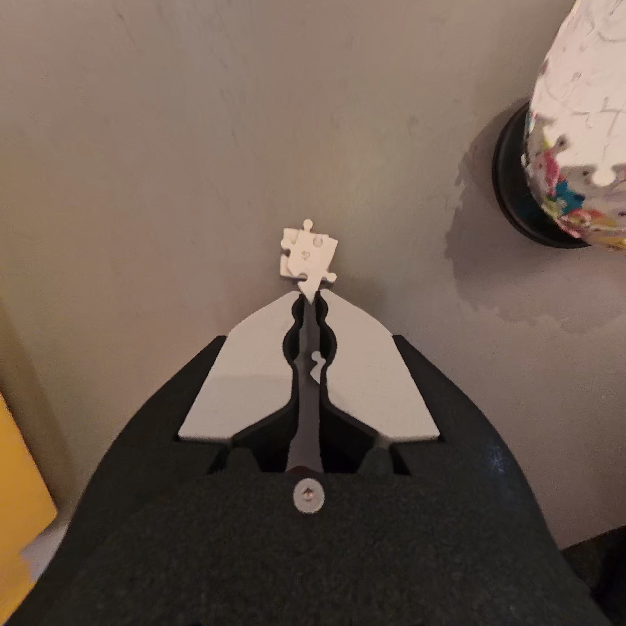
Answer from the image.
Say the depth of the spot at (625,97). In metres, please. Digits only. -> 0.137
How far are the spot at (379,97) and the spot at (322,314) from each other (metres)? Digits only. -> 0.133
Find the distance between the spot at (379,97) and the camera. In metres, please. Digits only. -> 0.151
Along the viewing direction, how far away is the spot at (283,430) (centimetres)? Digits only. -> 7.1
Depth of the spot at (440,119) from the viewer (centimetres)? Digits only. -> 15.2
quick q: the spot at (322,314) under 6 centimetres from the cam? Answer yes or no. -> no
